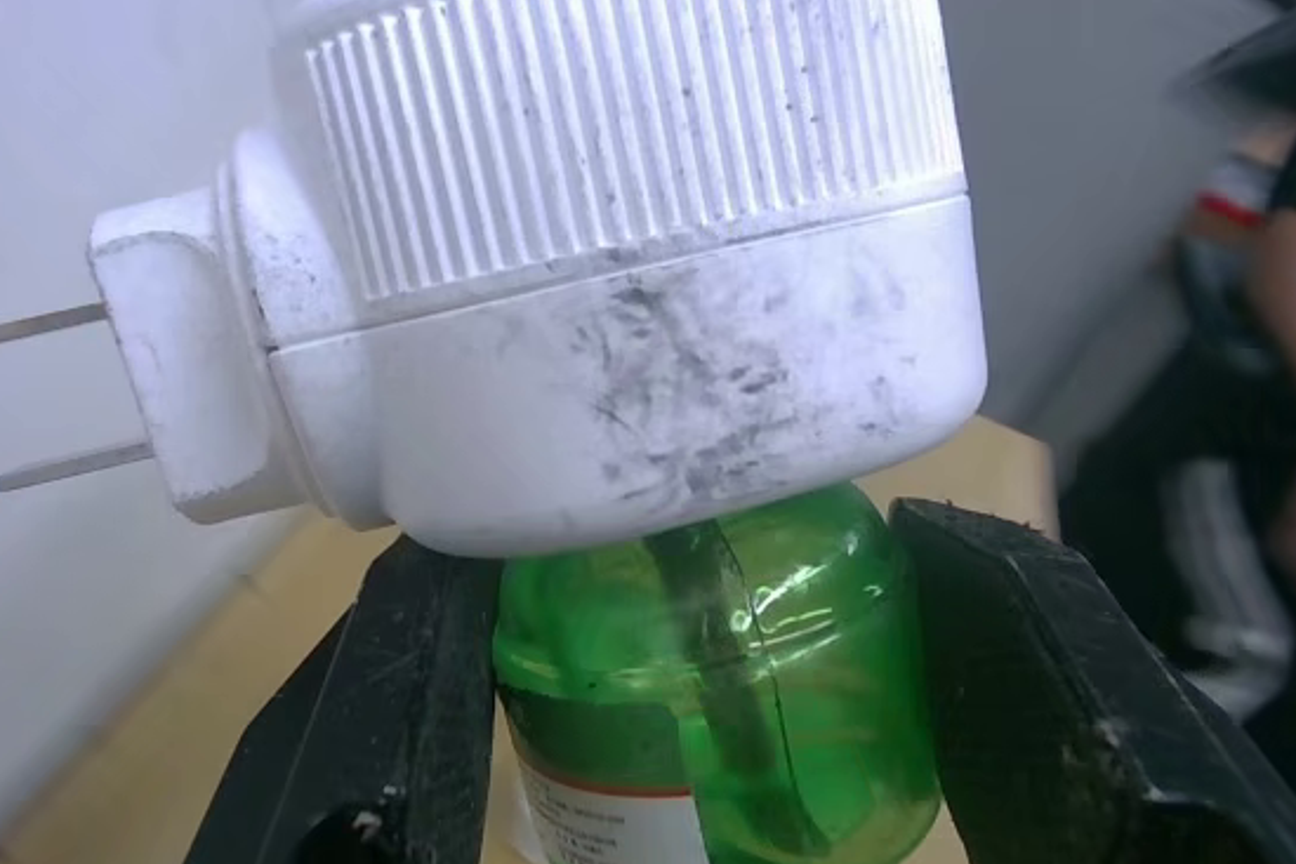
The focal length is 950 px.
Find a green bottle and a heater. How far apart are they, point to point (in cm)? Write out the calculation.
Green bottle: at (708, 709), depth ≈ 7.7 cm
Heater: at (604, 224), depth ≈ 6.1 cm
Difference in the image plane ≈ 3.7 cm
Depth difference = 7.7 - 6.1 = 1.6 cm
Straight-line distance = sqrt(difference in the image plane^2 + depth difference^2) = sqrt(3.7^2 + 1.6^2) = 4.0 cm
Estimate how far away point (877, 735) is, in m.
0.081
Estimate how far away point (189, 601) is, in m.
0.287
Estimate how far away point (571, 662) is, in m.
0.078
